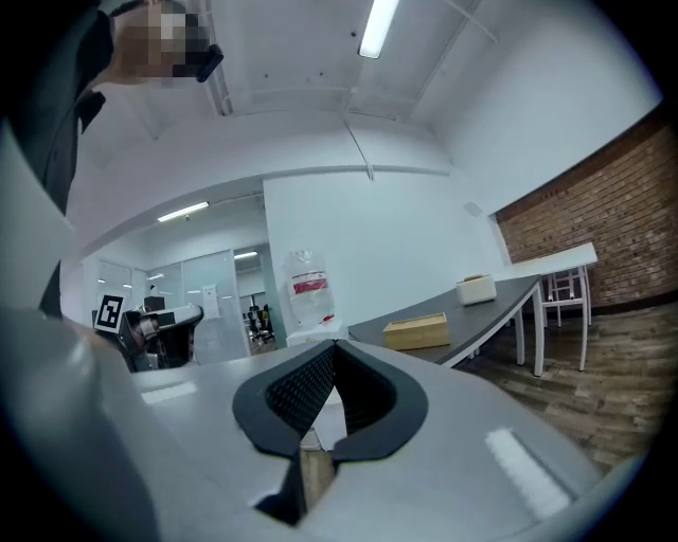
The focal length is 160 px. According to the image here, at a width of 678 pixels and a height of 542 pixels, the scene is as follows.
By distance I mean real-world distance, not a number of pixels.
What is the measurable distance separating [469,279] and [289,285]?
104.8 centimetres

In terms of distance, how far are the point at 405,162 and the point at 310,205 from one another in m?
1.205

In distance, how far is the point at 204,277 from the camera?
8.885 ft

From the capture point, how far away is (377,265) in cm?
126.3

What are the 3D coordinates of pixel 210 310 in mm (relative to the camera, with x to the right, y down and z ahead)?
(-2549, 860, 2614)

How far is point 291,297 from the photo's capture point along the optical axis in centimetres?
87.6

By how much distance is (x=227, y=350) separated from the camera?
2527 mm

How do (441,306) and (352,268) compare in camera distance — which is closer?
(441,306)

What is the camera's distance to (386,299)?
3.990 ft

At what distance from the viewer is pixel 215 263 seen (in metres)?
2.807

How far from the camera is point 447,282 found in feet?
4.438

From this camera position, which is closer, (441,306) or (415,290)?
(441,306)

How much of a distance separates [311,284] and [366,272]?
0.524 m

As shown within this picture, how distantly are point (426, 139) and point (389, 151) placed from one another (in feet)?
2.912

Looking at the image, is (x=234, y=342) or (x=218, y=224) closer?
(x=234, y=342)

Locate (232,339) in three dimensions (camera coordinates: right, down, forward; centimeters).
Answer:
(-204.7, 138.7, 259.6)

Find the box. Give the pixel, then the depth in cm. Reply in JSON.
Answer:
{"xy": [416, 330], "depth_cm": 49.4}

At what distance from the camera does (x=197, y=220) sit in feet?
9.450
